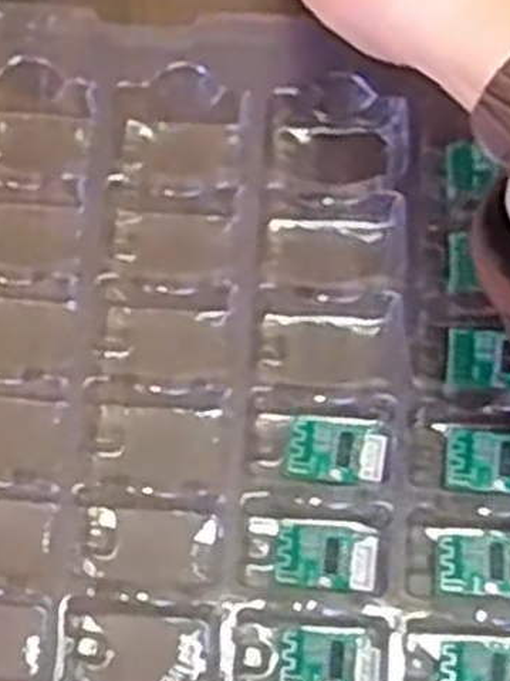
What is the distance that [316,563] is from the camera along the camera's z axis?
303 mm

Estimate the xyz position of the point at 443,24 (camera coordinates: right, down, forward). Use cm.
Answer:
(4.2, -6.9, 26.3)

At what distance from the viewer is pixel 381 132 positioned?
1.136 ft

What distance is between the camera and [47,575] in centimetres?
30.5

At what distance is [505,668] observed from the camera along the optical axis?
292 mm

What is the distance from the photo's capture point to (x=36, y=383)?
0.304 metres

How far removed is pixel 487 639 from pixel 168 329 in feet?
0.411

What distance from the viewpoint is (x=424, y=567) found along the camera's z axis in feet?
1.002

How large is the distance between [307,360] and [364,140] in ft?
0.233

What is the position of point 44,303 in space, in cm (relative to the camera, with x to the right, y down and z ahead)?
(-6.1, -1.0, 32.6)

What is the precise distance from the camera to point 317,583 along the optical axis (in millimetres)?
301

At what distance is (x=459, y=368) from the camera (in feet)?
1.059

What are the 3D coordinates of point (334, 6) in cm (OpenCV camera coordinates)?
(1.9, -8.0, 28.9)

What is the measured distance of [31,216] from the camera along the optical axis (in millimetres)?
341

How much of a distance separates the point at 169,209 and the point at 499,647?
157mm
